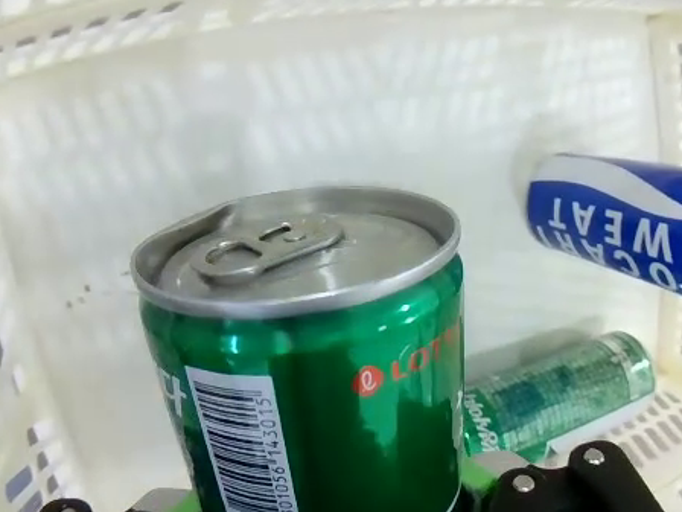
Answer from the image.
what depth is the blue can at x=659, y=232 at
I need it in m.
About 0.190 m from the camera.
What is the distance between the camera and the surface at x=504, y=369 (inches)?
Its depth is about 11.5 in.
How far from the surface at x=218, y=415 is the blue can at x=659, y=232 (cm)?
roughly 18.1 cm
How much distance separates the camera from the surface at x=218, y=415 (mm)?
Roughly 86 mm.
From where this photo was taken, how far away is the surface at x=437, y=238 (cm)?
I'd estimate 9.9 cm.
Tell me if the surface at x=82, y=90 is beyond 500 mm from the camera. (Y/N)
N
